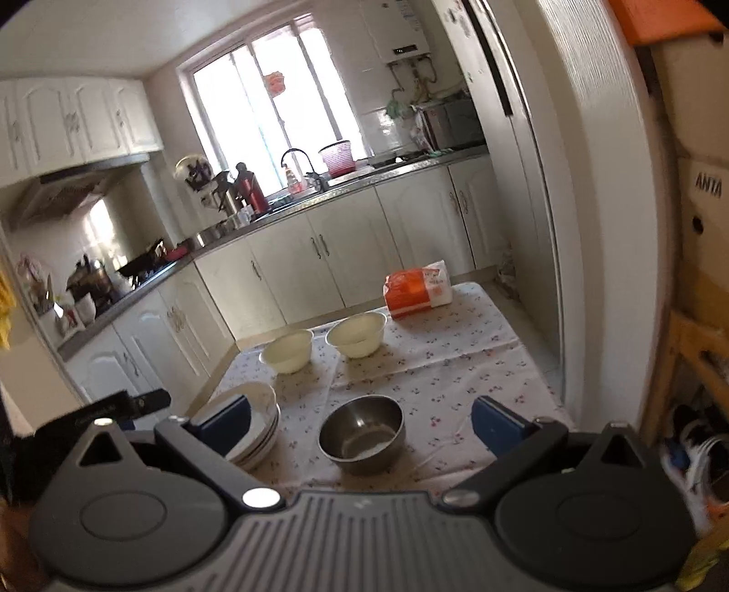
Estimate the distance that separates pixel 187,281 and the brushed-metal bowl at 362,433. 1.7 meters.
how much deeper in the frame is pixel 410,314 than the brushed-metal bowl at 362,433 0.2 meters.
How far does the camera sit from the floral-clothed table at 456,364? 0.4 meters.
how far is it pixel 280,106 to the floral-clothed table at 456,364 2.1 meters.
Guess how far pixel 96,304 is from the lens. 1.2 meters.
How far does the camera sit from pixel 280,106? 1.9 meters.
